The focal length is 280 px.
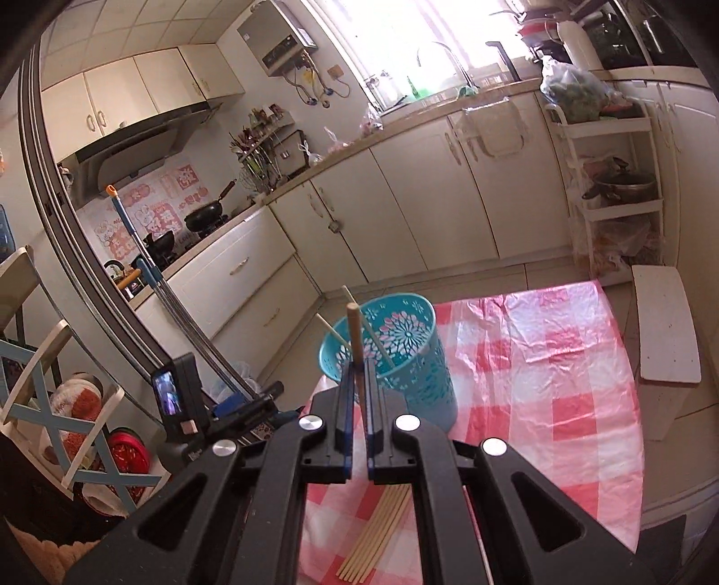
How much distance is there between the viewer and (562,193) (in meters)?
0.811

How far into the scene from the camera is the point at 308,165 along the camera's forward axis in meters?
1.638

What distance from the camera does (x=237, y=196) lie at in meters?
1.890

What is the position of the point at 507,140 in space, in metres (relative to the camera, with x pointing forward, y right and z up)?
(0.717, 0.496, 0.541)

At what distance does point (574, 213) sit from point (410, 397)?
1038 millimetres

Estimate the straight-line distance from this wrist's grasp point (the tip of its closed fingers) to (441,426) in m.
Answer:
0.225

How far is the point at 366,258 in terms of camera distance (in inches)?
57.78

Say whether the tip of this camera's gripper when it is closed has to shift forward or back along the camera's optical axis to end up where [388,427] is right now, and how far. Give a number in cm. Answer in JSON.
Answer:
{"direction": "back", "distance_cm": 4.7}

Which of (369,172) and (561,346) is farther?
(369,172)

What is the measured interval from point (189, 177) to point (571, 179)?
2209 millimetres

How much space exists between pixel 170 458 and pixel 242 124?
2202mm

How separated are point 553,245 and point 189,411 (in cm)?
130.5

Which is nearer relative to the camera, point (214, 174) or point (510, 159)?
point (510, 159)

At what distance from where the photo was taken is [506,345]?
1.198 ft

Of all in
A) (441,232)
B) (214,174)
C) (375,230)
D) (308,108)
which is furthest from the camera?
(214,174)

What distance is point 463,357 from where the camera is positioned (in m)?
0.393

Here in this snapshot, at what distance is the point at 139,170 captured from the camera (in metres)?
1.238

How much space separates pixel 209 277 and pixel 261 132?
46.26 inches

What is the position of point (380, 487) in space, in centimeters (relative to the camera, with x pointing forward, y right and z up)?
(28.4, 2.6, -22.8)

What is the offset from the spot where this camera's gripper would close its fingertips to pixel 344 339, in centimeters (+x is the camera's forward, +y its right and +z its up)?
(18.6, -1.8, -0.7)

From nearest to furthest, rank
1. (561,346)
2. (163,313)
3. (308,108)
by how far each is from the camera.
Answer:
(561,346), (163,313), (308,108)

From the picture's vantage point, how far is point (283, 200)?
1.416 m

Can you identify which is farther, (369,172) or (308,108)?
(308,108)

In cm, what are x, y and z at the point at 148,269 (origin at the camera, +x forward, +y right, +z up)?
(53.3, -52.2, 7.9)

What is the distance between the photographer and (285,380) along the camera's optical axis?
1331mm

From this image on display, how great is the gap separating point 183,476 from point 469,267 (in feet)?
4.415

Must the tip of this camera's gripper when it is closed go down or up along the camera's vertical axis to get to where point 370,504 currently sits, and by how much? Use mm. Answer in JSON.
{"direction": "down", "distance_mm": 208}
